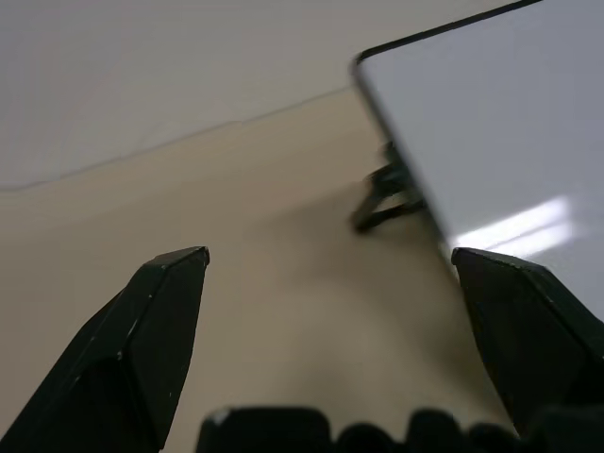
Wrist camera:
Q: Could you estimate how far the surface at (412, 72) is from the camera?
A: Around 7.7 inches.
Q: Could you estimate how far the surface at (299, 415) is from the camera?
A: Around 2.0 inches.
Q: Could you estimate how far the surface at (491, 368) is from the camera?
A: Around 3.3 inches.
